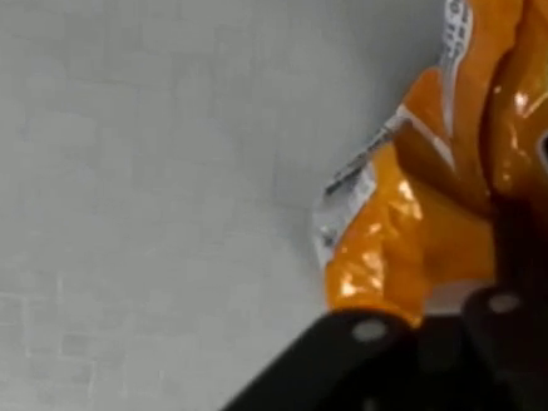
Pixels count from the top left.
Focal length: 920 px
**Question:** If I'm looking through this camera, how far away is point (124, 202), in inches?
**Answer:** 9.1 in

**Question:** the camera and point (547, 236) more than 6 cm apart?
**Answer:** yes

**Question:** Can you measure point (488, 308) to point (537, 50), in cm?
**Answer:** 5.4 cm

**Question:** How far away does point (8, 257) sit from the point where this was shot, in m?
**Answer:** 0.240 m

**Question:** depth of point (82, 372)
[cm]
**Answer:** 24.9 cm

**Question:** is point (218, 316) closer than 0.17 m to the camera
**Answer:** no

